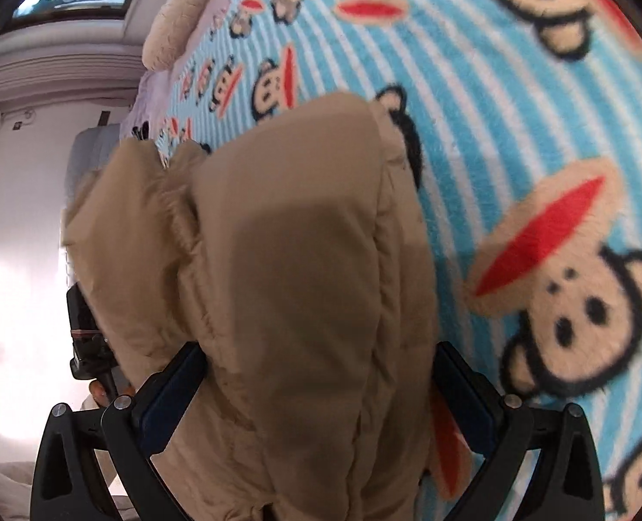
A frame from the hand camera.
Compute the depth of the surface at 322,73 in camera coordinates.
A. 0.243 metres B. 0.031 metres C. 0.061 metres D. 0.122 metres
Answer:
D.
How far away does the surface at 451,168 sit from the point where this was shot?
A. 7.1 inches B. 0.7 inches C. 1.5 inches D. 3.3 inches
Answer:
D.
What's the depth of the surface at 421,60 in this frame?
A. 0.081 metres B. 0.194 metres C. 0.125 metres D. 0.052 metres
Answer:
A.
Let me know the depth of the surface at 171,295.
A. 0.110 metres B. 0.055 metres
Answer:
A.
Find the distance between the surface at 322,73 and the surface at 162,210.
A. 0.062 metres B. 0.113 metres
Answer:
B.
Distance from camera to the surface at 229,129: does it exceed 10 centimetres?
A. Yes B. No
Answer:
A.
